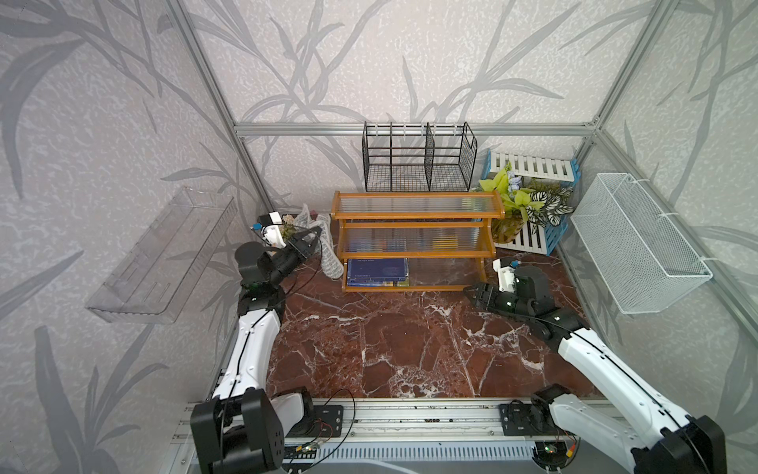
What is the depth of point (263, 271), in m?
0.593
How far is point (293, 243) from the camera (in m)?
0.660
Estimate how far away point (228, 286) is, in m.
0.969
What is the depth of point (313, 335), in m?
0.901
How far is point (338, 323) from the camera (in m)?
0.928
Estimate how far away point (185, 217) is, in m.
0.777
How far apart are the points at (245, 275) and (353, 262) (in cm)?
47.6
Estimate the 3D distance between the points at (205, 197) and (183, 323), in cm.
36.6
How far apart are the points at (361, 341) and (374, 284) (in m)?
0.186
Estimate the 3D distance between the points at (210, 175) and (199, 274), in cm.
37.0
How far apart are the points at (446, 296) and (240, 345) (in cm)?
65.7
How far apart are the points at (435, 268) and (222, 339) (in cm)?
74.3
